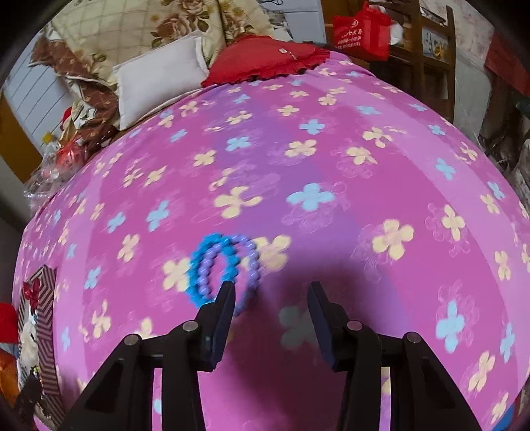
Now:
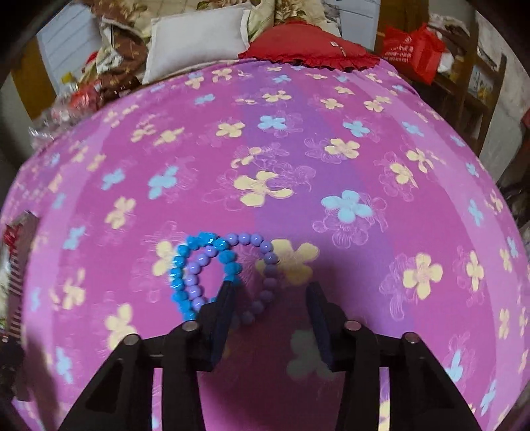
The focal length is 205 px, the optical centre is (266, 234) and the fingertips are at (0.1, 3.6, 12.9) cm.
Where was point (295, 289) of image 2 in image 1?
[275, 274]
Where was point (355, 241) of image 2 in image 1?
[321, 225]
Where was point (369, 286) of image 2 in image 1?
[340, 259]
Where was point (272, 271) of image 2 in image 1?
[255, 264]
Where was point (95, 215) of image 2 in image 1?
[107, 255]
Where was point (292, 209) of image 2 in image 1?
[264, 212]
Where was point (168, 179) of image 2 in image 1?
[162, 212]
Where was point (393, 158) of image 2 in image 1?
[349, 143]
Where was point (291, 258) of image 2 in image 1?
[268, 250]
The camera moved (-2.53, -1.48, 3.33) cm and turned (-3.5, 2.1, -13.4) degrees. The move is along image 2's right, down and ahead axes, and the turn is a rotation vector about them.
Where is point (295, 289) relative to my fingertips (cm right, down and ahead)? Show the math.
In image 1: (275, 274)
Lens distortion: small
Corrected for the turn = (275, 274) rotated by (3.5, -2.1, 13.4) degrees = (260, 261)
Disparity in x = 260 - 295 = -35 px
Pixels from centre = 260 - 266 = -6 px
Depth = (focal length * move right - pixels from centre * move ahead) / disparity = (205 * (-2.53) - (-6) * 3.33) / (-35) = (-518.65 - (-19.98)) / (-35) = -498.67 / (-35) = 14.2 cm
Right of the camera ~ 2.0 cm
Down from the camera ~ 4.0 cm
Offset = (right, down, depth) - fingertips = (2.0, 4.0, 14.2) - (0.1, 3.6, 12.9) = (1.9, 0.4, 1.3) cm
Would the fingertips close on that exact spot? maybe
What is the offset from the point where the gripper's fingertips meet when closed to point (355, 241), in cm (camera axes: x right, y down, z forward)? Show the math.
In image 1: (321, 225)
Lens distortion: too large to triangulate
Estimated depth ~ 15.3 cm
Right of the camera ~ 7.1 cm
Down from the camera ~ 0.6 cm
Offset = (right, down, depth) - fingertips = (7.1, 0.6, 15.3) - (0.1, 3.6, 12.9) = (7.0, -3.0, 2.4) cm
Would the fingertips close on that exact spot? no
